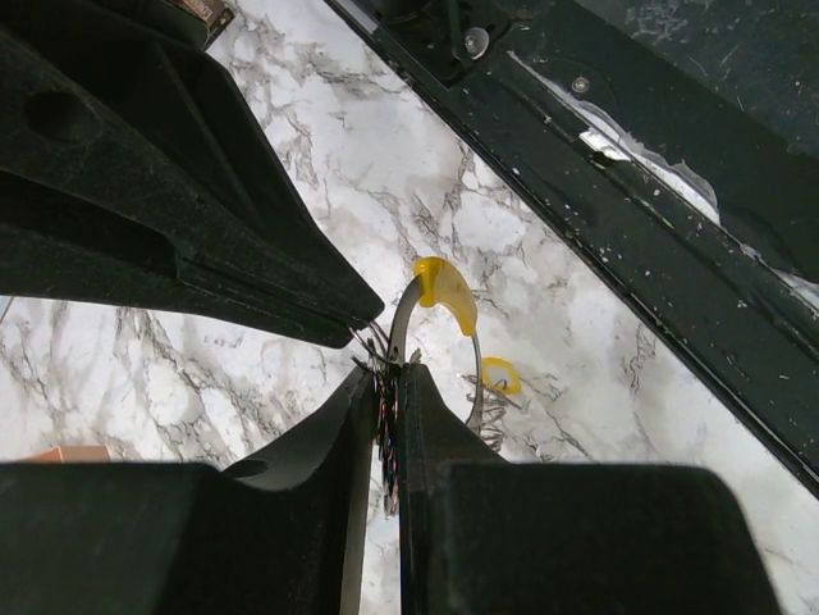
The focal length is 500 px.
What's the camera depth reading for the yellow tag @ column 499, row 374?
A. 13.0 inches
B. 21.4 inches
Answer: A
Looking at the yellow tag @ column 499, row 374, how wide is it?
Answer: 0.9 inches.
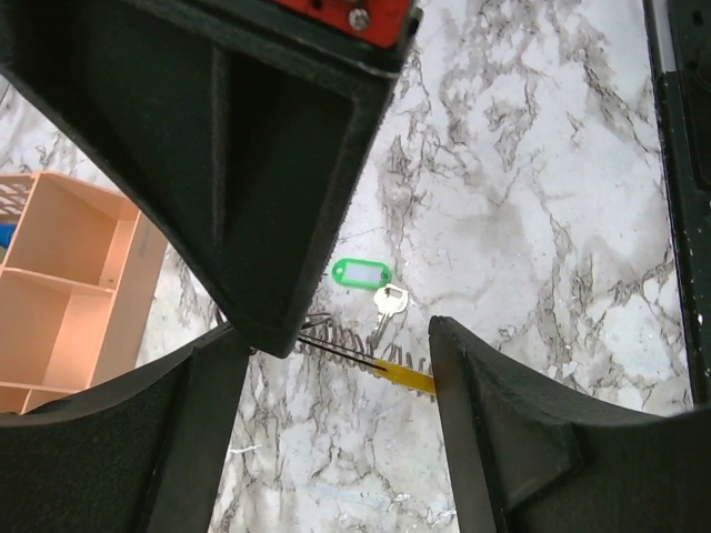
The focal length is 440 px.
What's the camera depth reading for the green tag?
A. 13.8 inches
B. 26.2 inches
Answer: A
Looking at the green tag, how wide is it?
Answer: 0.9 inches.
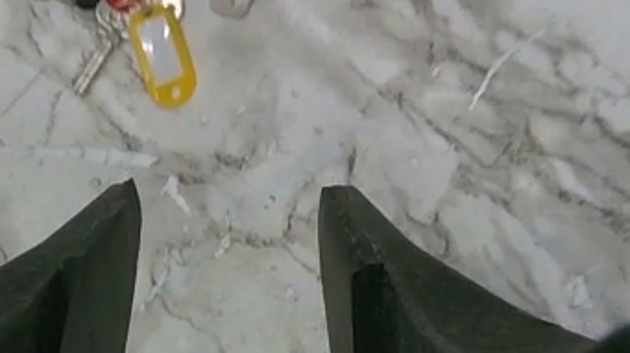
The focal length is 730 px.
What's the camera depth reading for the yellow tag @ column 154, row 28?
A. 7.8 inches
B. 12.7 inches
C. 4.8 inches
D. 3.0 inches
Answer: B
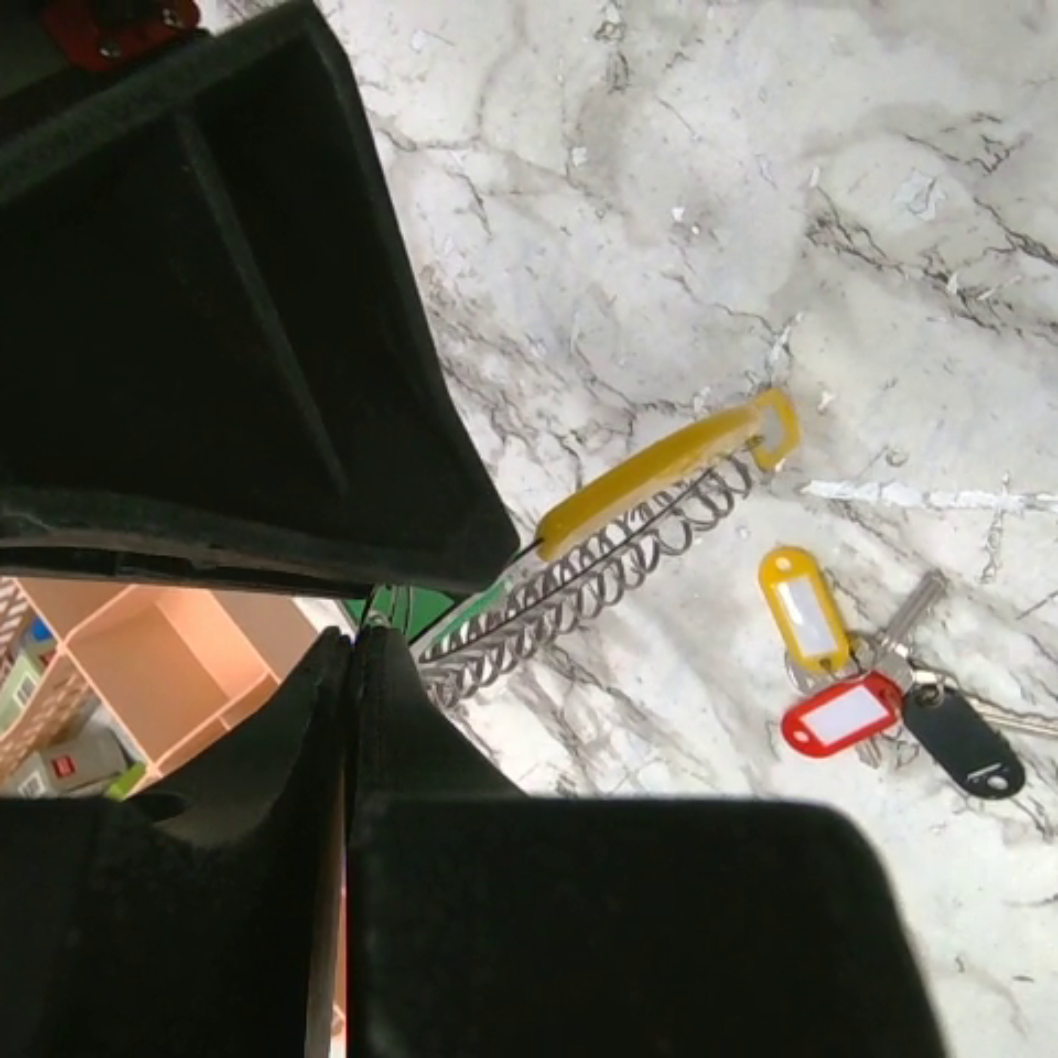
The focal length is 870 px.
What's the camera depth reading for the red-tagged key?
A. 12.6 inches
B. 19.5 inches
Answer: A
